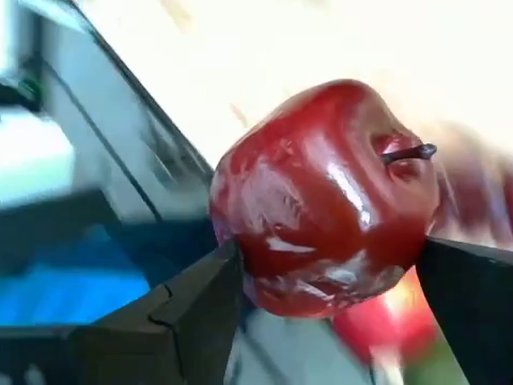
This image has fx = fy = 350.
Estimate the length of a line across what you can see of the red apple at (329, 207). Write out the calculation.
Real size ≈ 6.5 cm
Edge pixels: (261, 124), (393, 285)
Size in pixels = √((393 - 261)² + (285 - 124)²) = 208 px
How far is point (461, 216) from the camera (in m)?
0.251
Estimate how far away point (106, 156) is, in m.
0.597
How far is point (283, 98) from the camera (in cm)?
33.5
